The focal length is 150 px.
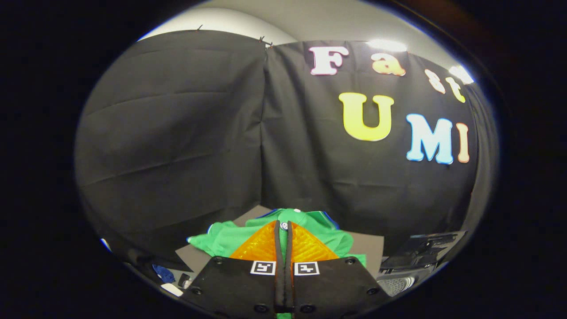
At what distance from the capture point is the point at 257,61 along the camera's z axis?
27.09 inches

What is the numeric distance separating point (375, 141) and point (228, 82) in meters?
0.881

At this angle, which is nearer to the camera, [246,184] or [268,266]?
[268,266]

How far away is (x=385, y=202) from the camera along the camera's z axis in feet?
2.184

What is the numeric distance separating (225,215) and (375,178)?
2.895 ft

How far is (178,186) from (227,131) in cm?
41.5

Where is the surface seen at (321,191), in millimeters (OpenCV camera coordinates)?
(202, 175, 826)

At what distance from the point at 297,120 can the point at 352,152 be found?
364 mm

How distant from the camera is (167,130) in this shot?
0.473 m

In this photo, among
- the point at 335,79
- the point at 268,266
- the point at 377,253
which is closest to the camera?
the point at 268,266

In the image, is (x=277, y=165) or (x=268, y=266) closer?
(x=268, y=266)

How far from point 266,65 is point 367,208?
3.968 ft

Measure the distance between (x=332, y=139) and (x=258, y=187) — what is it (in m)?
0.544

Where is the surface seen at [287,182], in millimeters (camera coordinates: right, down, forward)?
(1, 116, 860)

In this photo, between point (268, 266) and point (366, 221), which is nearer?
point (268, 266)

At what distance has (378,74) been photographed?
1.830ft

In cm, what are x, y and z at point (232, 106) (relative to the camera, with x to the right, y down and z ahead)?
(-29.4, -36.5, 68.0)

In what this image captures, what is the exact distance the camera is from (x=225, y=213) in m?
0.749

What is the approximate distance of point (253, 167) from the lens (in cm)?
83.0

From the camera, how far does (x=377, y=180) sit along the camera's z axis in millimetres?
680

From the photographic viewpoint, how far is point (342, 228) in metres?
0.799

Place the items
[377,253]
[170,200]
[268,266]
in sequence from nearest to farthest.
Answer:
[268,266]
[377,253]
[170,200]

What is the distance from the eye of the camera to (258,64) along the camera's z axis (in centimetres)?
70.2
